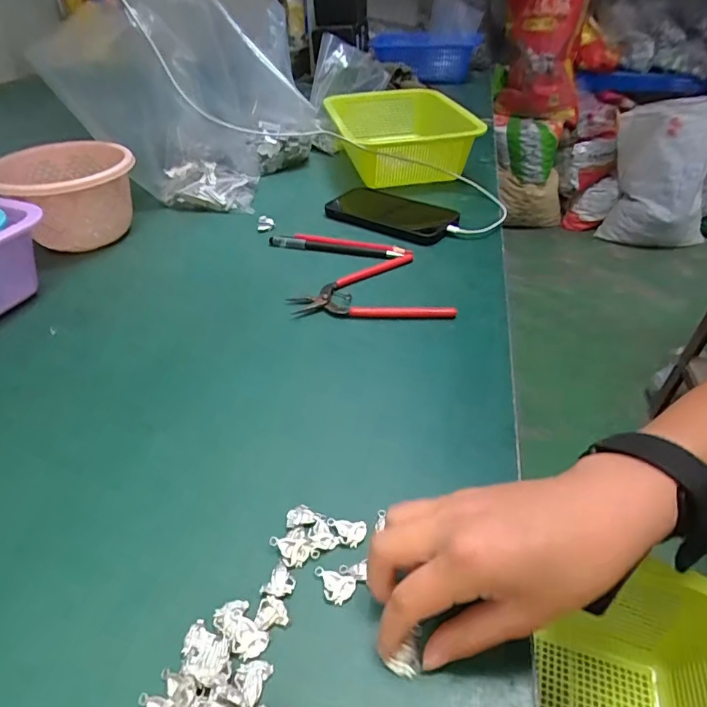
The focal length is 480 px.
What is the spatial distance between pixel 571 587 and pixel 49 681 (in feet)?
0.802

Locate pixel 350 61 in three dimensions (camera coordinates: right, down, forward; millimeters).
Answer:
(-4, -501, 820)

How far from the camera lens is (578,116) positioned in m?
2.171

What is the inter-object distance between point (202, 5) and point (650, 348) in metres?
1.567

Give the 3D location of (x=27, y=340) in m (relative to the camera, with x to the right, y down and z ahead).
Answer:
(-0.288, -0.011, 0.421)

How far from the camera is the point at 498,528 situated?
0.204 m

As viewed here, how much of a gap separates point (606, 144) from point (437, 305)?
7.664 feet

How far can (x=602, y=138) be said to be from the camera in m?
2.258

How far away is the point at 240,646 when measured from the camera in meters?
0.230

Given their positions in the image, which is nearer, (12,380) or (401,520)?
(401,520)

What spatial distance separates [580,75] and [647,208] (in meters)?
0.677

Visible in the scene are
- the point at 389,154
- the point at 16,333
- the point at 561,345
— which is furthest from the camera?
the point at 561,345

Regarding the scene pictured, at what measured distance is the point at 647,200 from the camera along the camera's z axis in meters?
2.216

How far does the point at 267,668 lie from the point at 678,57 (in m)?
2.871

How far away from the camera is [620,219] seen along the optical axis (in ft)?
7.303

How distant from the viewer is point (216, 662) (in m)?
0.220

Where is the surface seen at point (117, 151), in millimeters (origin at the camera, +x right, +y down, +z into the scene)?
(-282, -242, 571)

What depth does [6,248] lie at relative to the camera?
43.6 cm

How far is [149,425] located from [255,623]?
0.597 feet

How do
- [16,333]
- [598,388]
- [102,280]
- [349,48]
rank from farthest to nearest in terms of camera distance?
[598,388]
[349,48]
[102,280]
[16,333]

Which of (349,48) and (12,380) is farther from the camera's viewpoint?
(349,48)

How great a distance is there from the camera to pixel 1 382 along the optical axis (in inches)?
15.07

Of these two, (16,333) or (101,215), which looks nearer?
(16,333)
